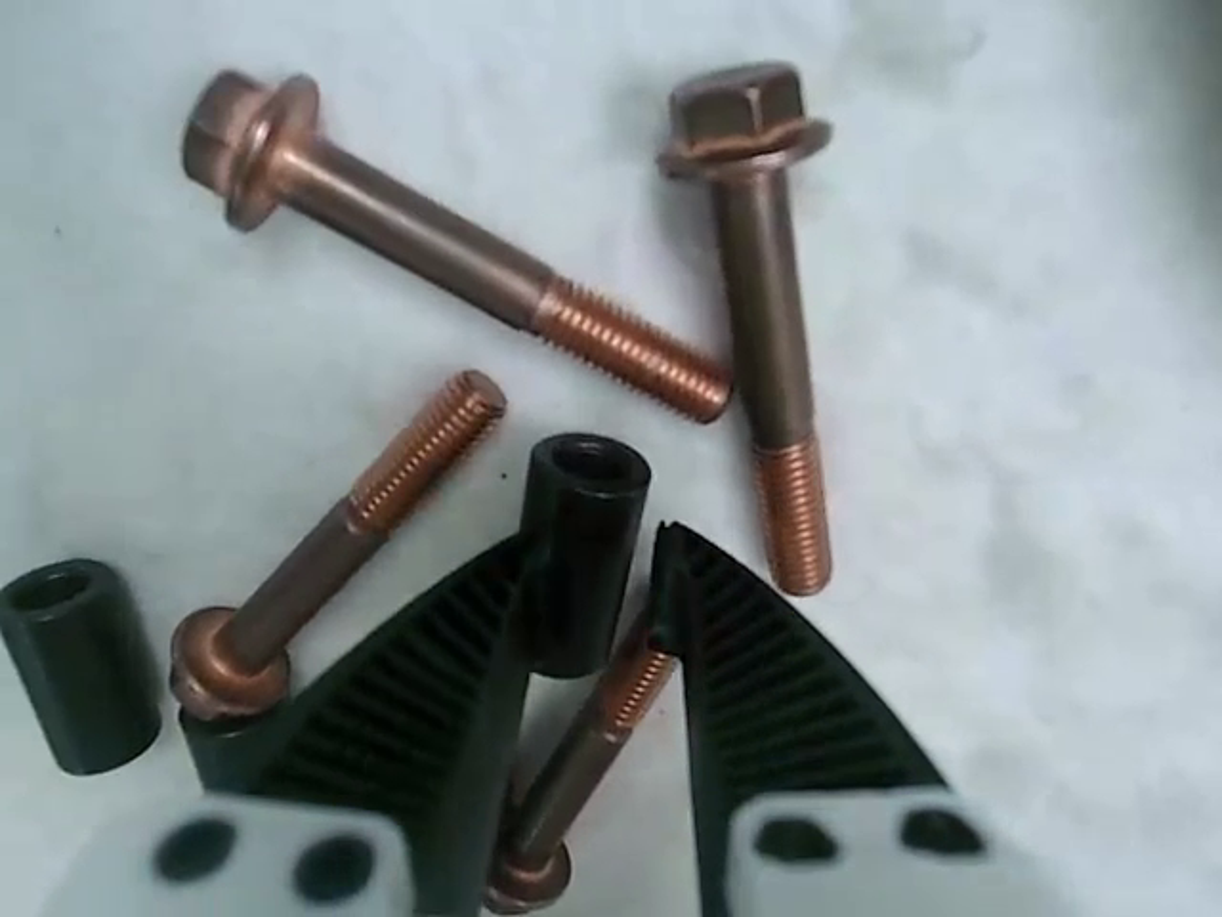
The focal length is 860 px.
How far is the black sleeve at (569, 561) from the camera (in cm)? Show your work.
Physical size ≈ 3.7 cm
Endpoints: (545, 674), (597, 435)
Size in pixels = sqrt((597 - 545)^2 + (674 - 435)^2) = 245 px
Distance from the camera = focal length * physical size / size in pixels = 860 * 3.7 / 245 = 13.0 cm
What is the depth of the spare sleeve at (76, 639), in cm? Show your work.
Physical size ≈ 4.0 cm
Endpoints: (45, 567), (129, 761)
Size in pixels = sqrt((129 - 45)^2 + (761 - 567)^2) = 211 px
Distance from the camera = focal length * physical size / size in pixels = 860 * 4.0 / 211 = 16.3 cm
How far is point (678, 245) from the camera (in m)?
0.125
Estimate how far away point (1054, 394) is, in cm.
12.6
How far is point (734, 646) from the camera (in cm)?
10.9
